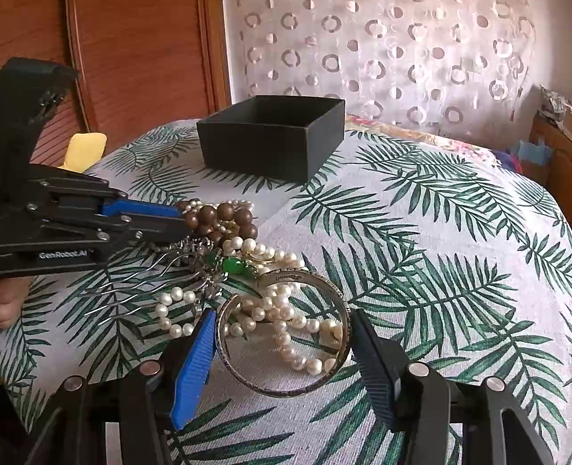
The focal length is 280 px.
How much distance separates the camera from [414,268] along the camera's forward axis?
0.563 ft

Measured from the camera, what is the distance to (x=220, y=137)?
0.876ft

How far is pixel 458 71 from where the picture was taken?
1.405m

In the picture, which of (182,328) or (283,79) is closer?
(182,328)

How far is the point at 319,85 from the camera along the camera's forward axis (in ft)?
6.319

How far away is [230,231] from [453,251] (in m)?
0.164

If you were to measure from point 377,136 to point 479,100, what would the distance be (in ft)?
6.091

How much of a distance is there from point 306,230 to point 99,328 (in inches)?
6.53

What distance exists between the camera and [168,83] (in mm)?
1022

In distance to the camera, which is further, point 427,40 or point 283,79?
point 283,79

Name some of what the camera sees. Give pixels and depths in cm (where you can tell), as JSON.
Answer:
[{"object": "wooden door", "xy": [39, 11]}, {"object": "silver bangle", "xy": [285, 337]}, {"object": "rounded table", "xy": [465, 257], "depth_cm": 17.5}, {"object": "patterned curtain", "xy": [375, 34], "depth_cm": 151.2}, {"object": "open black box", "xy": [271, 136], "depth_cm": 24.2}, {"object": "metal hair comb", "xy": [206, 266], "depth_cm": 17.1}]

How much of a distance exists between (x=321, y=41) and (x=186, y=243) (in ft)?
6.943

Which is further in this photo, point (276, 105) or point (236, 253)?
point (276, 105)

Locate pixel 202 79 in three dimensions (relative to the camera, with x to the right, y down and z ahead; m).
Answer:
(-0.419, -0.787, 1.208)

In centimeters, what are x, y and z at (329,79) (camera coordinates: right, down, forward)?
(33.3, -117.6, 186.2)

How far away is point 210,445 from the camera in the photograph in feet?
0.312

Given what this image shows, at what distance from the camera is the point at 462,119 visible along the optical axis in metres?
1.601

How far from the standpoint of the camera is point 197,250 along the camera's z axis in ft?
0.581
